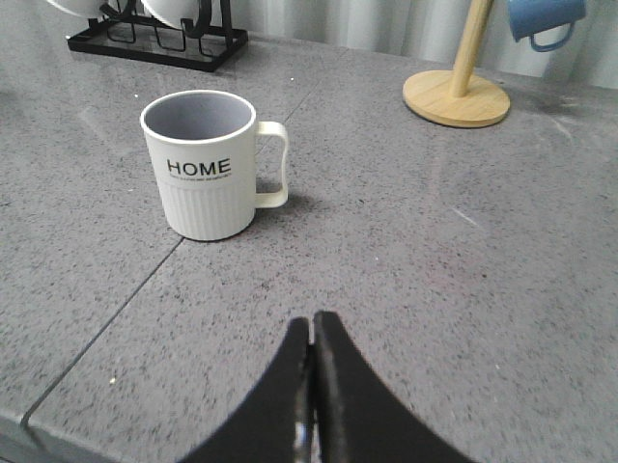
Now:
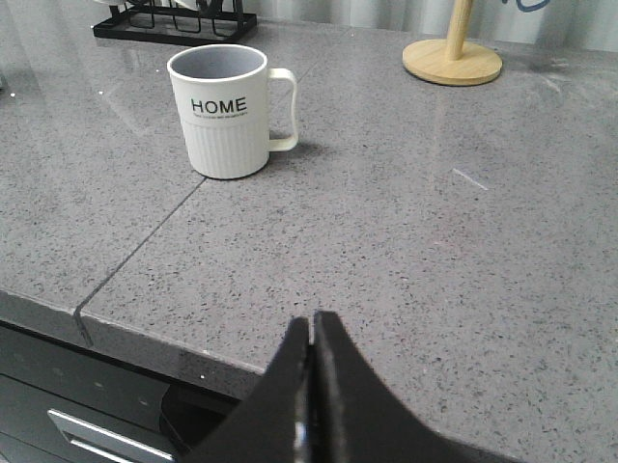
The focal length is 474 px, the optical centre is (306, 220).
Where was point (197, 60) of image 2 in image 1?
[176, 112]
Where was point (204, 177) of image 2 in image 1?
[181, 238]
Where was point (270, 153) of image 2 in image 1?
[257, 210]
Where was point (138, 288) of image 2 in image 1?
[98, 389]
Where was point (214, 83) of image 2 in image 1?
[194, 145]
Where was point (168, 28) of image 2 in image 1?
[151, 41]
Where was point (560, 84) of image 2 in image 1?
[571, 129]
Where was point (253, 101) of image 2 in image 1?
[238, 162]
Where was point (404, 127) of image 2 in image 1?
[404, 178]
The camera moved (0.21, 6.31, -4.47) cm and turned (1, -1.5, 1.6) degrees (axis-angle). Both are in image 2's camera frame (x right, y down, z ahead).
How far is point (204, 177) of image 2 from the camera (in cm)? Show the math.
Same point in image 1: (181, 238)
Lens distortion: small
Without the rotation = (181, 238) rotated by (-1, 1.5, -1.6) degrees = (195, 249)
Disparity in y = 249 - 177 = 72 px
Pixels from centre = 249 - 220 = 29 px
Depth = (focal length * move down - pixels from centre * move ahead) / disparity = (474 * 6.31 - 29 * (-4.47)) / 72 = (2990.94 - (-129.63)) / 72 = 3120.57 / 72 = 43.3 cm
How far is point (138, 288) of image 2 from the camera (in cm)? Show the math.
Same point in image 1: (98, 389)
Lens distortion: small
Without the rotation = (98, 389) rotated by (-1, 1.5, -1.6) degrees = (116, 402)
Disparity in y = 402 - 288 = 114 px
Pixels from centre = 402 - 220 = 182 px
Depth = (focal length * move down - pixels from centre * move ahead) / disparity = (474 * 6.31 - 182 * (-4.47)) / 114 = (2990.94 - (-813.54)) / 114 = 3804.48 / 114 = 33.4 cm
